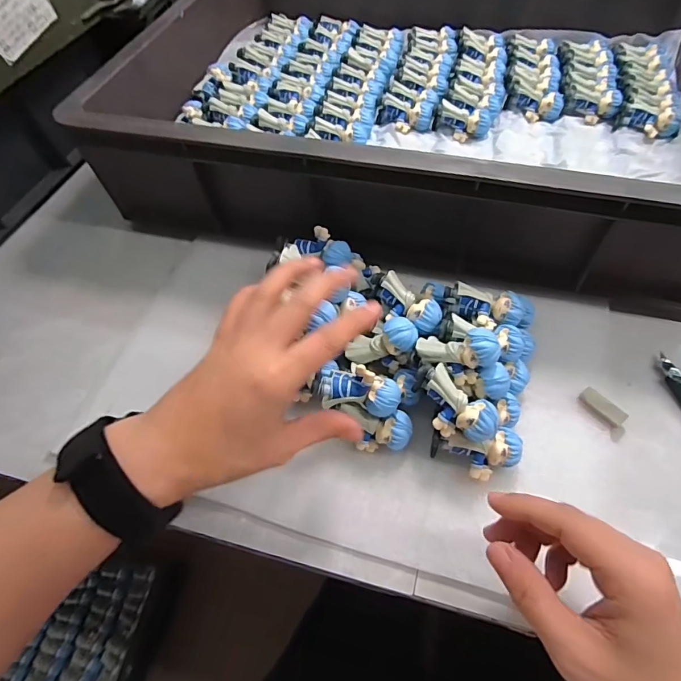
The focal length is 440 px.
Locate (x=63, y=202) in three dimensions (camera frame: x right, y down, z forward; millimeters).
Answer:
(-313, -160, 522)

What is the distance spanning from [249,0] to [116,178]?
0.340m

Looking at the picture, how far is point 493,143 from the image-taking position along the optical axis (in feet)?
1.475

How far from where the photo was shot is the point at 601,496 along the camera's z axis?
0.298 metres

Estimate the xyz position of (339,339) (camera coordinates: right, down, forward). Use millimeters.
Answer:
(1, -1, 242)

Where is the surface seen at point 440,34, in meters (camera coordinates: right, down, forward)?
(0.131, -0.395, 0.537)

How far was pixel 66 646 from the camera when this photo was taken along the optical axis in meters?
0.886

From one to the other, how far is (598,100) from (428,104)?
0.187 metres

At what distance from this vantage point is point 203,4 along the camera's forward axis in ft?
1.666

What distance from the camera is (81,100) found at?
391 millimetres

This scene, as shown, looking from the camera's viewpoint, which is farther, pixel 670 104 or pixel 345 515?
pixel 670 104

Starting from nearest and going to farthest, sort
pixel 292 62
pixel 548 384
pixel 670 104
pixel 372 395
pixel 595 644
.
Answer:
pixel 595 644 < pixel 372 395 < pixel 548 384 < pixel 670 104 < pixel 292 62

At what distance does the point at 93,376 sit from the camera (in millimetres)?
391

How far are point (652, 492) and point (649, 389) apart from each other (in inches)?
3.18

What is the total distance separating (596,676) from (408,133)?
0.468 m

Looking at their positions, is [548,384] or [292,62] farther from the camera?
[292,62]

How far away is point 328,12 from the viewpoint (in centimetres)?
59.0

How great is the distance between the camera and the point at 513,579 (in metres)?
0.216

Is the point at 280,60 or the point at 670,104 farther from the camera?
the point at 280,60

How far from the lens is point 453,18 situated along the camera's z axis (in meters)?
0.544

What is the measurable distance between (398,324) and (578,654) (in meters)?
0.209

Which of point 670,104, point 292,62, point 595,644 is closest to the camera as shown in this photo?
point 595,644

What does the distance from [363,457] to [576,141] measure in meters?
0.398
